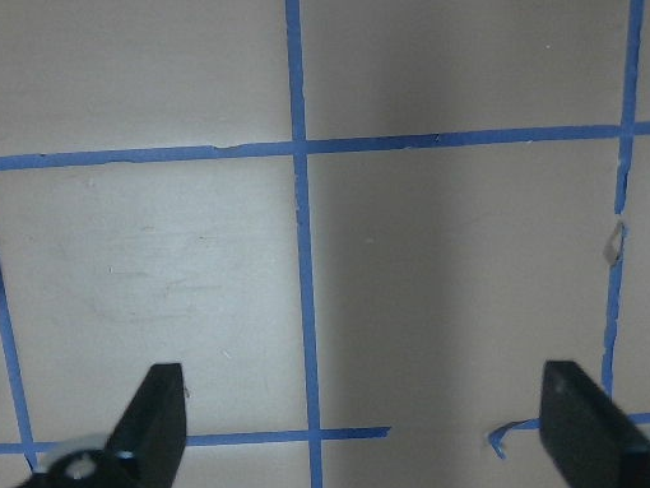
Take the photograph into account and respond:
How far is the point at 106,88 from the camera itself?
0.42 m

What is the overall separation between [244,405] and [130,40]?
29.2 cm

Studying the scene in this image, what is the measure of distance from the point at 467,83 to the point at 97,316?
1.080ft

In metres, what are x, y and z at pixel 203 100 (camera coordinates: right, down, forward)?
(-0.087, -0.103, 0.422)

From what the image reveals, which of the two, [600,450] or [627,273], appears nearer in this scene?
[600,450]

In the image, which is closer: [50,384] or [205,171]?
[205,171]

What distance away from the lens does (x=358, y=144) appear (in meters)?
0.43

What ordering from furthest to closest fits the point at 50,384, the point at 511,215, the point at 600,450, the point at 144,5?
1. the point at 50,384
2. the point at 511,215
3. the point at 144,5
4. the point at 600,450

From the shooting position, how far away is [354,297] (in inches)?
18.23

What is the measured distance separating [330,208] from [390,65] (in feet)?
0.36

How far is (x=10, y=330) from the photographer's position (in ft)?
1.53

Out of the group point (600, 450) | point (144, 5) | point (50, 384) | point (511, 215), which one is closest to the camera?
point (600, 450)

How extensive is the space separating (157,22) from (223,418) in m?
0.31

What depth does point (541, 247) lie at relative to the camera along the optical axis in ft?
1.49

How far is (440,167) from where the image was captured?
43.8 cm

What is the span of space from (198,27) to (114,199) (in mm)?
139

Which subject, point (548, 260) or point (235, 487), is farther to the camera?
point (235, 487)

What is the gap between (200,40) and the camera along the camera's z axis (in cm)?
41.2

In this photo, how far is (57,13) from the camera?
15.96 inches

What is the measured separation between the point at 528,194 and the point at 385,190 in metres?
0.11

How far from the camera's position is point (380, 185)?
440 millimetres

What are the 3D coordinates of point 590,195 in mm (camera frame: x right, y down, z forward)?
(198, -36, 444)

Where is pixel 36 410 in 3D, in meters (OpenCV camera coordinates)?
(-0.235, 0.136, 0.485)
